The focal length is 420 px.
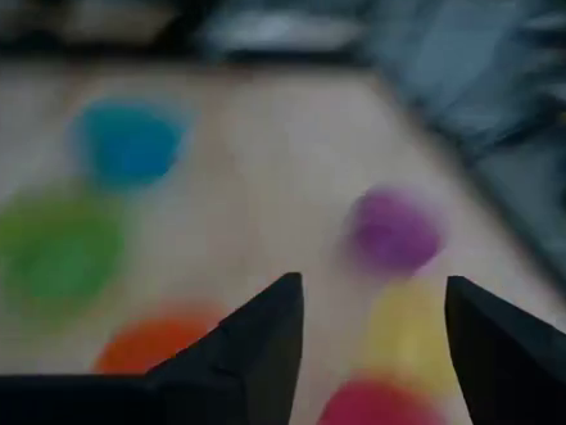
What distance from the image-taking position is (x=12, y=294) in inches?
15.89

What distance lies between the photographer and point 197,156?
0.584 metres

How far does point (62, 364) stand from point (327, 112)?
1.769 ft

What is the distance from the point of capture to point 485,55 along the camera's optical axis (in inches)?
114.31

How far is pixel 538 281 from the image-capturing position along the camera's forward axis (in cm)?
53.9

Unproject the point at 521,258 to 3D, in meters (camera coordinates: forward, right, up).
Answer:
(0.561, 0.343, -0.066)

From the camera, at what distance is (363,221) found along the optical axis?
1.788 ft

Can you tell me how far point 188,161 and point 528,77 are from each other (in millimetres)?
2822

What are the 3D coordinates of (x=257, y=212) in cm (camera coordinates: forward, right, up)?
(53.2, -3.1, 0.0)

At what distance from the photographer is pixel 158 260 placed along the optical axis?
1.500ft

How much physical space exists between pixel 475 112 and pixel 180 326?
252.8cm

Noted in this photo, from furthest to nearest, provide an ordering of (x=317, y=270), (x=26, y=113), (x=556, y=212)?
(x=556, y=212), (x=26, y=113), (x=317, y=270)

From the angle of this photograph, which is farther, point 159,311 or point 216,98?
point 216,98

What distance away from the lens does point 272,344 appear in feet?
0.241

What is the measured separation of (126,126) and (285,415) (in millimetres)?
503

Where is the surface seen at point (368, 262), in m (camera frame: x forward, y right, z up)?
(0.508, 0.107, -0.062)

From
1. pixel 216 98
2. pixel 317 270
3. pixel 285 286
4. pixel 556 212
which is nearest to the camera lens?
pixel 285 286

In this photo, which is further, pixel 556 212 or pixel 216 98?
pixel 556 212

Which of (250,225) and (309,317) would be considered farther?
(250,225)

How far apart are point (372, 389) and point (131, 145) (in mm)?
381

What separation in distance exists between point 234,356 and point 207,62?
745 mm

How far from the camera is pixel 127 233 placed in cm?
47.4

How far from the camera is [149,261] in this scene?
1.489 ft
